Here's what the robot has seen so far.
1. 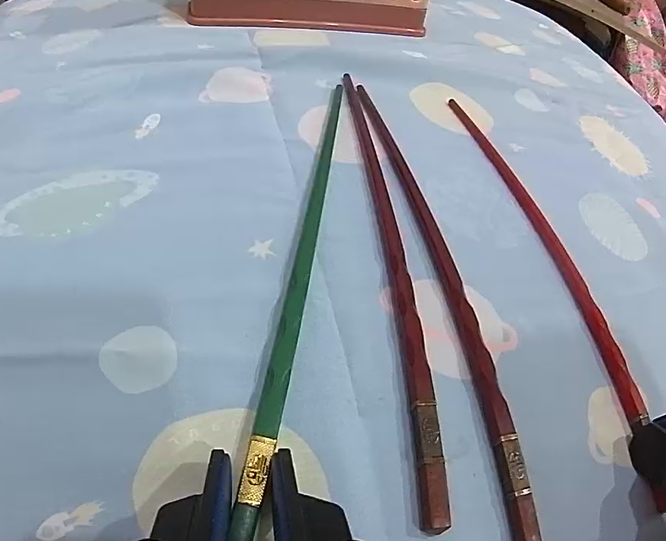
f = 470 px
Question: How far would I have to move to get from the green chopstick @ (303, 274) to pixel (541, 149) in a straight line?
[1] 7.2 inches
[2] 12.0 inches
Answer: 1

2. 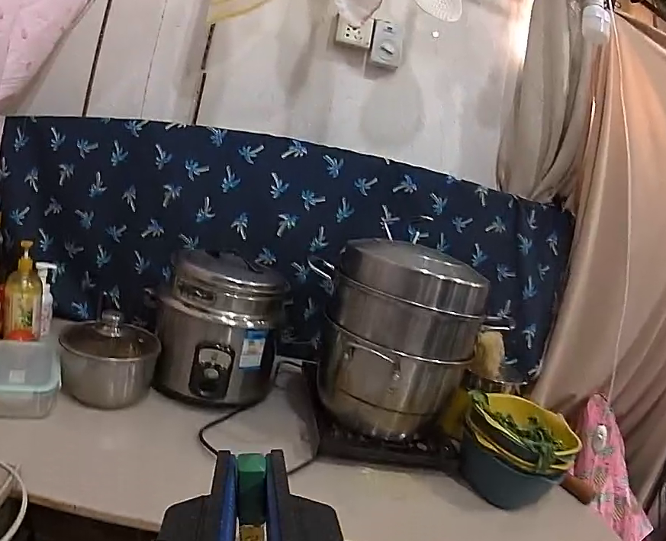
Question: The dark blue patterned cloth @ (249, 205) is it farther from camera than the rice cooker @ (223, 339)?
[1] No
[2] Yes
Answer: 2

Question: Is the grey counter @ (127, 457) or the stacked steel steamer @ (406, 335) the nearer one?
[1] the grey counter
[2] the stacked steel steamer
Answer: 1

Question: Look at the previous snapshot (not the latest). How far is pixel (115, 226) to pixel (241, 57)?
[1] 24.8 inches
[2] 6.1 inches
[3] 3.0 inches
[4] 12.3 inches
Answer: 2

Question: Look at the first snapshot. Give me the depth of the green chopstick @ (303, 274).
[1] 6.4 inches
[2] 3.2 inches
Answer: 1

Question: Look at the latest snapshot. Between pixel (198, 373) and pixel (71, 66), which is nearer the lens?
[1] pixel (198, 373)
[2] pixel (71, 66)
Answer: 1

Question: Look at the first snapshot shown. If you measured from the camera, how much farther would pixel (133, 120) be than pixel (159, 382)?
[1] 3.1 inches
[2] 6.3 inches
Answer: 1

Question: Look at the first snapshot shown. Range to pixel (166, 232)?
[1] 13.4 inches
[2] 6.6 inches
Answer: 2

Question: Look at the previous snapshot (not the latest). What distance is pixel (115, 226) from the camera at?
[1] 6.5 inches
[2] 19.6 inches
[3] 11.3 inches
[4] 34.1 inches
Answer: 1

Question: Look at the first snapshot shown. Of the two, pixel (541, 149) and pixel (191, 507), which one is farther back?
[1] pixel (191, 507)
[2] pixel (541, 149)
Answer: 2

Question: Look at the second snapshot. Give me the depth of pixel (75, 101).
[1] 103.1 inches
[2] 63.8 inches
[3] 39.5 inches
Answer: 3

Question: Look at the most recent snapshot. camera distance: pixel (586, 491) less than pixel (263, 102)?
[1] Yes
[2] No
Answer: 1

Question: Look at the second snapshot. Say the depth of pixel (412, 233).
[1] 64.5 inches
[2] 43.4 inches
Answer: 2

